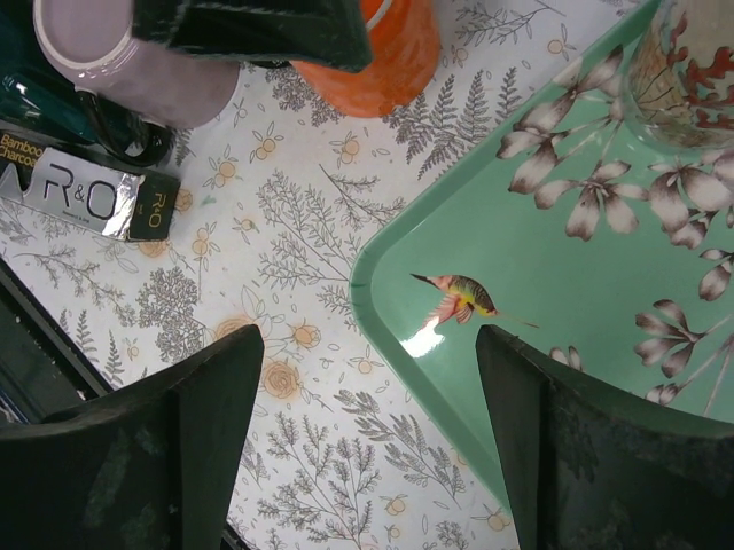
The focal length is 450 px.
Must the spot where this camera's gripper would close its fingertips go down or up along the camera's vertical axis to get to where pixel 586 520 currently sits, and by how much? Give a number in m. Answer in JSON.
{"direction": "down", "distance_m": 0.021}

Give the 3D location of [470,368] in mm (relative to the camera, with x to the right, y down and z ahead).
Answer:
(64, 57, 289)

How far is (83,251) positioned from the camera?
360mm

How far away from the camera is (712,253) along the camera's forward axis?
0.830ft

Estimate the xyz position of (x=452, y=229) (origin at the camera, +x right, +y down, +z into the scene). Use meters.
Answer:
(0.052, -0.032, 0.287)

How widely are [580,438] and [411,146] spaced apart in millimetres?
247

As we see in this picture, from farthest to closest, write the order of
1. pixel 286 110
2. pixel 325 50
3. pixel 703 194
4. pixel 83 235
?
pixel 83 235 > pixel 286 110 > pixel 703 194 > pixel 325 50

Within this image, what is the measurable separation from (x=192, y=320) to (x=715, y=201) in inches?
13.79

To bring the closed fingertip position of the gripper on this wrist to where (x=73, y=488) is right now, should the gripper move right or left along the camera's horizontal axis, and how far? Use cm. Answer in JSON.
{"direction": "left", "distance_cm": 3.7}

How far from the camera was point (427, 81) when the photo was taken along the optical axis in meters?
0.286

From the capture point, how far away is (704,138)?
0.211 m

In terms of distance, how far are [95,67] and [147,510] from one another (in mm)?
260

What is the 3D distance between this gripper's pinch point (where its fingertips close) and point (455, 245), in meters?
0.154

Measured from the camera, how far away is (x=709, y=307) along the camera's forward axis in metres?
0.255

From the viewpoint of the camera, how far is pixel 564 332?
0.274 m

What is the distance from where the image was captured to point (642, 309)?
0.862 feet

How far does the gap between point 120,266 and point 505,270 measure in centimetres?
29.0

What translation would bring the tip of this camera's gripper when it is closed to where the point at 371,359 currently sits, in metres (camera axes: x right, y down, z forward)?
(0.001, 0.035, 0.159)

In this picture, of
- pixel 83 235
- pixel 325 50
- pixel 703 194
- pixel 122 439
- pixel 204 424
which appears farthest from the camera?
pixel 83 235

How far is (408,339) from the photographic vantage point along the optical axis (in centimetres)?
29.8

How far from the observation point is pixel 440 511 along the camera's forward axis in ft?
0.993

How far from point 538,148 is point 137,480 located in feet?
0.882

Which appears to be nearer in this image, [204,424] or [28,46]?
[204,424]

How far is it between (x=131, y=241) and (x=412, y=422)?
0.753 feet

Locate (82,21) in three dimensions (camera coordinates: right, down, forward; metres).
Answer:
(-0.162, -0.145, 0.249)

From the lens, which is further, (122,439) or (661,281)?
(661,281)

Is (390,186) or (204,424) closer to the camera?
(204,424)
